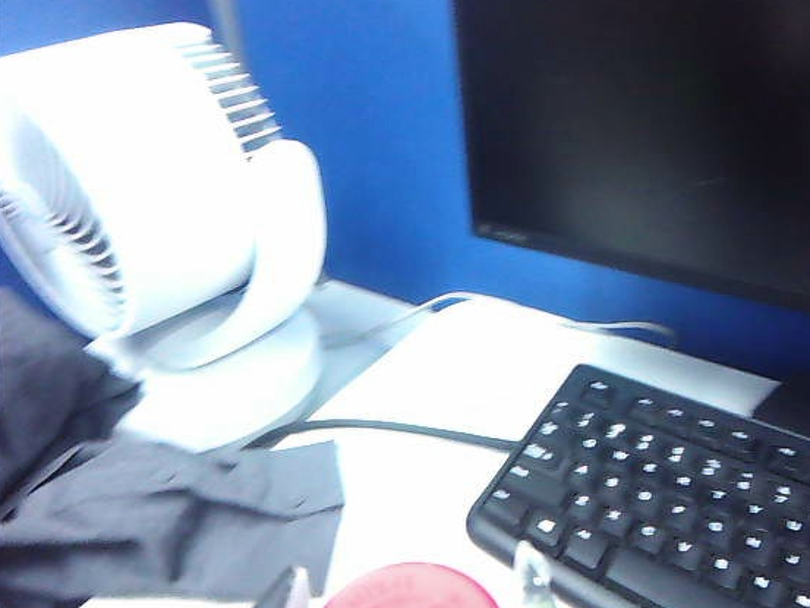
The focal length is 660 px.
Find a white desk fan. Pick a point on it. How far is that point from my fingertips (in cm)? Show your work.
Where the fingertips would meet: at (409, 575), depth ≈ 9.6 cm
White desk fan: at (151, 189), depth ≈ 40.7 cm
Ahead = object depth - fingertip depth = 40.7 - 9.6 = 31.1 cm
Right of the fingertips ≈ -18.6 cm
Down from the fingertips ≈ -11.4 cm
Distance = √(ahead² + right² + down²) = √(31.1² + (-18.6)² + (-11.4)²) = 38.0 cm
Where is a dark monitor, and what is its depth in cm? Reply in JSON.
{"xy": [712, 128], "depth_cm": 30.6}
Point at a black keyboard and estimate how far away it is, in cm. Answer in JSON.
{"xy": [734, 541], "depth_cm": 34.5}
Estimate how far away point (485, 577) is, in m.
0.364
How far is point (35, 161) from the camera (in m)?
0.419
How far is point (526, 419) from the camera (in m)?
0.471
